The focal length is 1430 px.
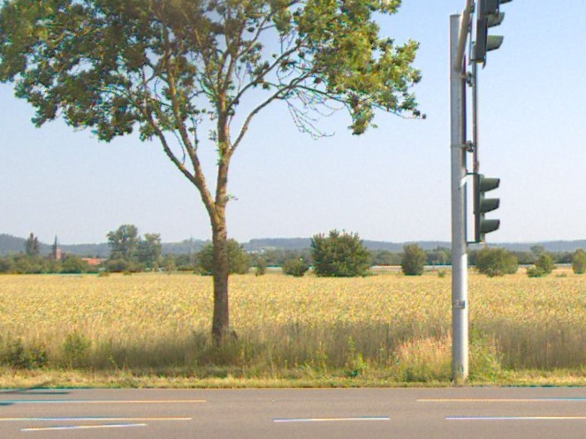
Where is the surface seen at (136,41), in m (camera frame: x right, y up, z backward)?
(-3.96, 4.33, -37.26)

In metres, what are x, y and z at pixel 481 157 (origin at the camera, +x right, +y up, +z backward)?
(3.26, 1.02, -24.60)

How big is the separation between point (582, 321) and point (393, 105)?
9.24 meters

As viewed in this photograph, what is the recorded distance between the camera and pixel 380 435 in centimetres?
1458

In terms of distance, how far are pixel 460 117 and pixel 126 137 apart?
1522cm

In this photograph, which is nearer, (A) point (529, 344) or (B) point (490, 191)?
(B) point (490, 191)

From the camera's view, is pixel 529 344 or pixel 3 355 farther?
pixel 529 344

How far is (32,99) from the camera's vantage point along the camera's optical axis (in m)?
35.3

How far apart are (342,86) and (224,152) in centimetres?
315

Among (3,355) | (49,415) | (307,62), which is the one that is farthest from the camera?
(3,355)

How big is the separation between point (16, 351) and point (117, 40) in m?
8.33

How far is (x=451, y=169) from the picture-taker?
977 inches

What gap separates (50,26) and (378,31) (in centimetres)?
776

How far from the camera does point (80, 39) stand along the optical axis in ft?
115

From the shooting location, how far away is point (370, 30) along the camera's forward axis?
1287 inches

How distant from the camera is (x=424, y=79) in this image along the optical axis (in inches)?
1346

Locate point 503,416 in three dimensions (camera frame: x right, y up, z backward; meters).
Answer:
(2.50, -2.24, -16.83)

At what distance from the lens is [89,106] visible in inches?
1419

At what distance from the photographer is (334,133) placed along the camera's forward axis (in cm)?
3227

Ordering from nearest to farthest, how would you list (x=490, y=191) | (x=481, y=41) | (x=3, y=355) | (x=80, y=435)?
(x=80, y=435) → (x=481, y=41) → (x=490, y=191) → (x=3, y=355)

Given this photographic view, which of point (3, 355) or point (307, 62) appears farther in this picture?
point (3, 355)

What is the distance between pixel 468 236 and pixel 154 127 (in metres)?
11.9

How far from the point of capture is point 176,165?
33907 mm
